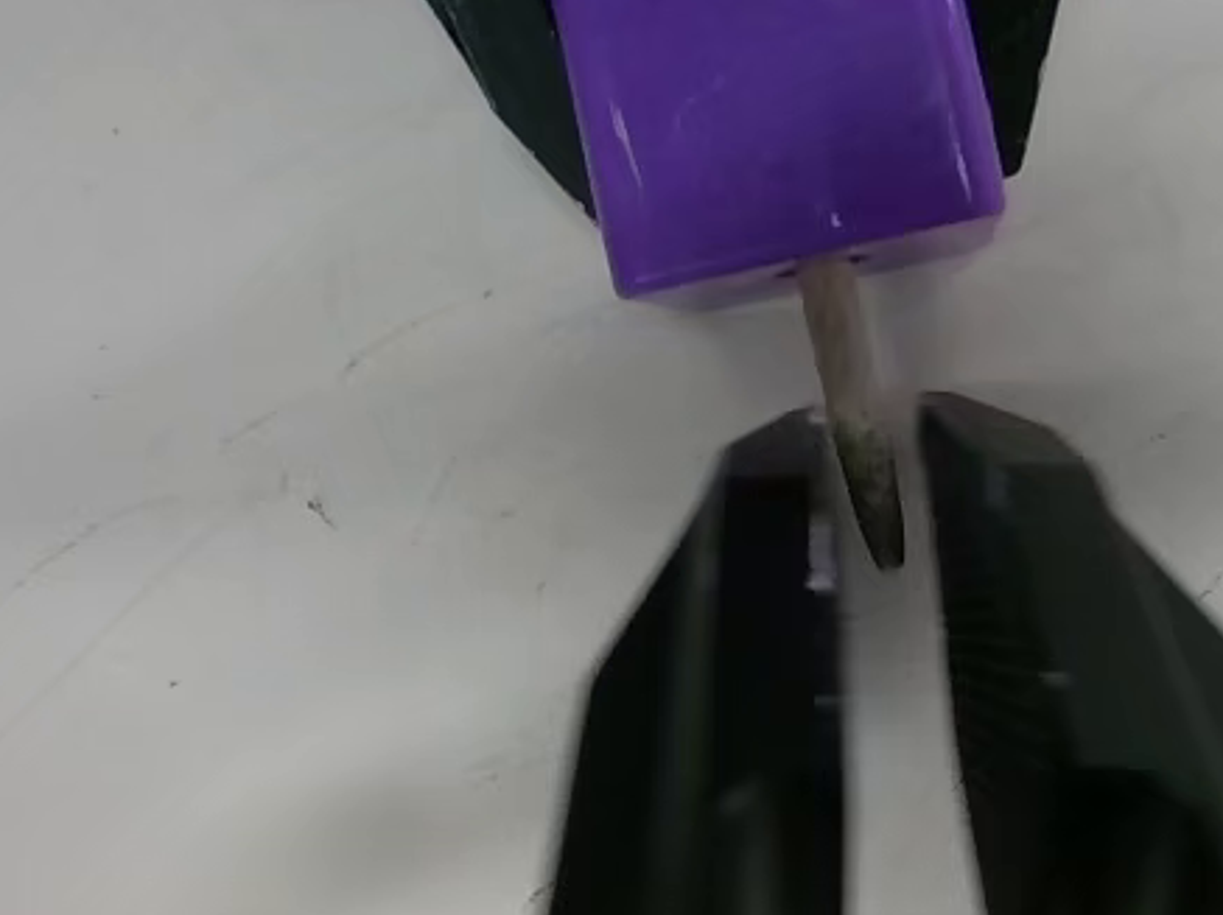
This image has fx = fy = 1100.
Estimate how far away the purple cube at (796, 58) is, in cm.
8.0
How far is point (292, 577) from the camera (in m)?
0.108
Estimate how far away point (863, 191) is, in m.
0.078
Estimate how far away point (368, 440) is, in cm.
10.8
